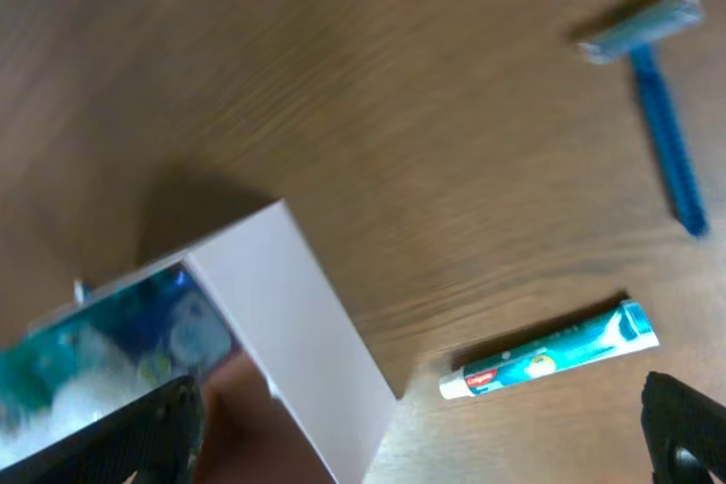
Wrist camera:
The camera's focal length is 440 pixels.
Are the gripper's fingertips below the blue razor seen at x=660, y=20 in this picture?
Yes.
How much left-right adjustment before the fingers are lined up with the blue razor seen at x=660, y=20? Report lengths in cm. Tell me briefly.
11.0 centimeters to the right, approximately.
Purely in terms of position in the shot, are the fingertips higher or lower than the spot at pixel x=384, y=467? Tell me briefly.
In the shot, the fingertips appear higher than the spot at pixel x=384, y=467.
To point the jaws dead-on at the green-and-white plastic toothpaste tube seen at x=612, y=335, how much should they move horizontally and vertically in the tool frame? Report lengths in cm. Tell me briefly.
Shift 12.1 centimeters to the right and 9.1 centimeters down.
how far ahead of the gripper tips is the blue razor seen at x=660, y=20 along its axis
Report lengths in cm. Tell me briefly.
Around 14.6 centimeters to go.
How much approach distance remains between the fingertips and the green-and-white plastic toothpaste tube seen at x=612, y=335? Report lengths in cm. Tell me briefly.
The green-and-white plastic toothpaste tube seen at x=612, y=335: 14.6 centimeters.
